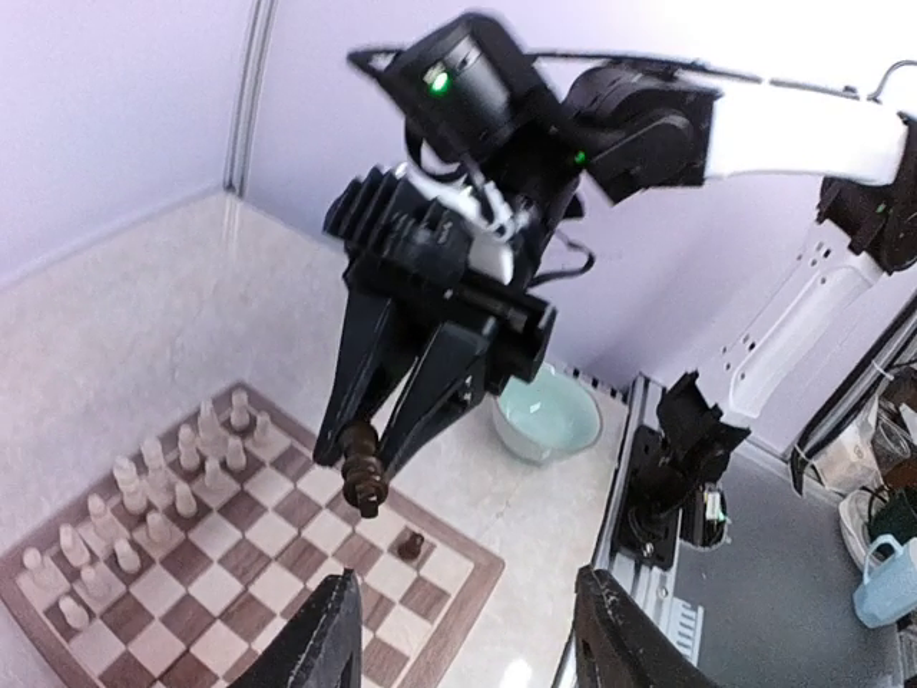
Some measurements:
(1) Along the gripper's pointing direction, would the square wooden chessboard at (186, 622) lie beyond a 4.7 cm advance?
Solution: Yes
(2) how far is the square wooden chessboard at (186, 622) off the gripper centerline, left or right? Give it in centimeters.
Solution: 17.9 cm to the left
